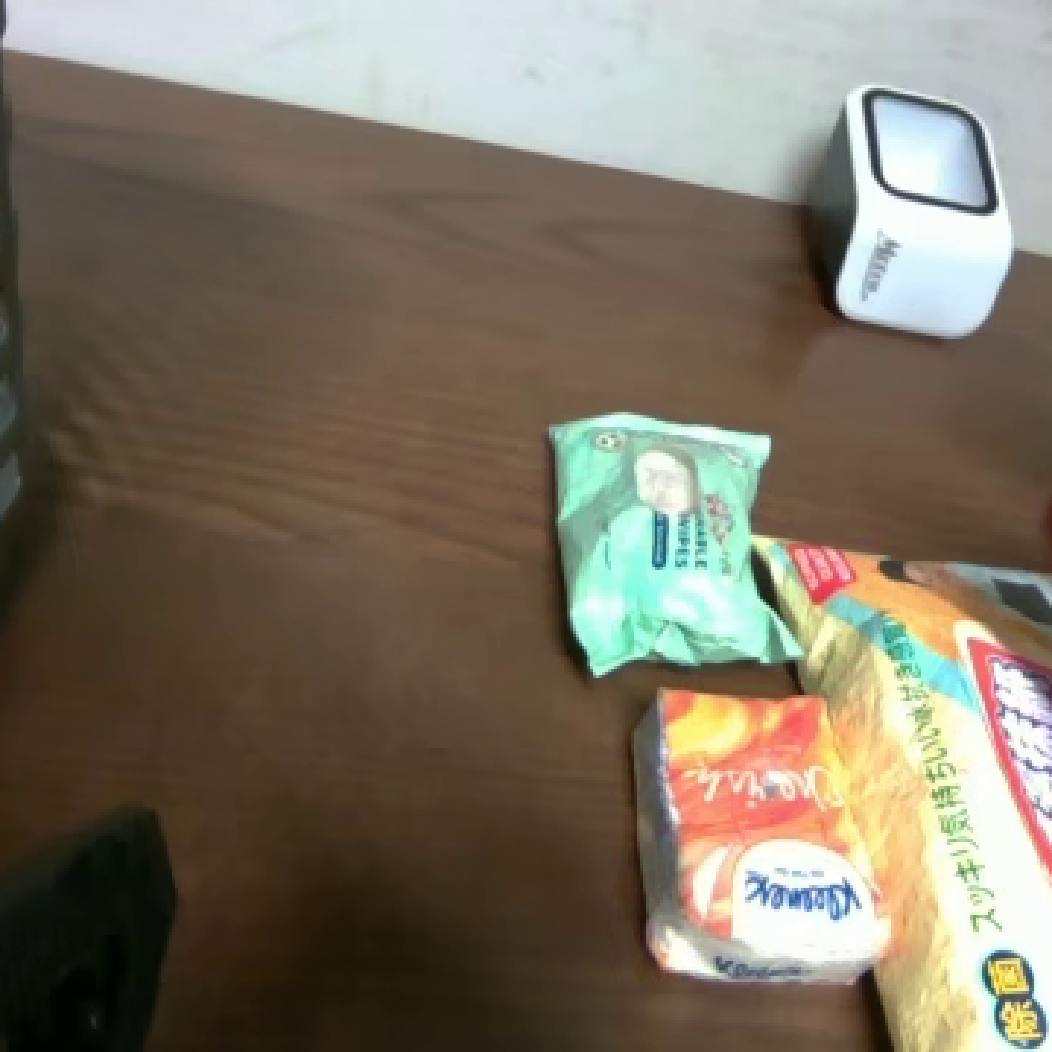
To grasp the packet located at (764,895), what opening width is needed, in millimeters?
56

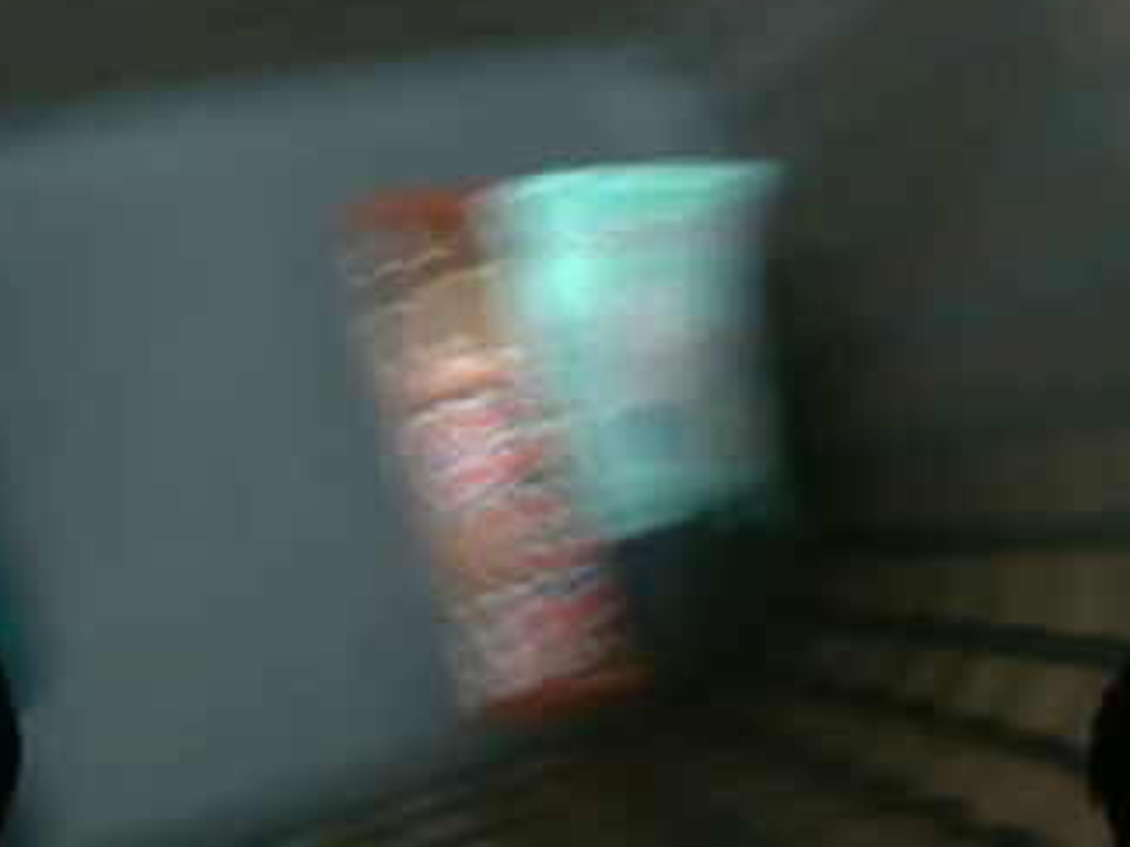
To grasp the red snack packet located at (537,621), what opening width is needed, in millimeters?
50

